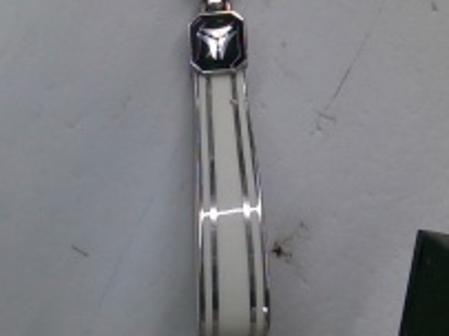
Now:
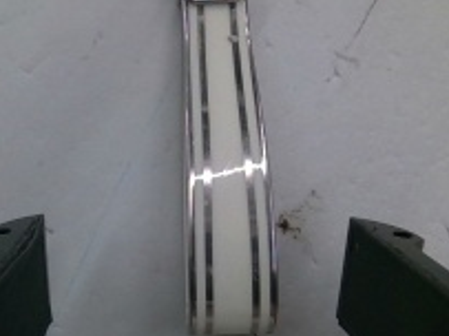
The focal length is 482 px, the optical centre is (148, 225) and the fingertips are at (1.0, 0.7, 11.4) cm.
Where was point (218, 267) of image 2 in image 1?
[222, 285]
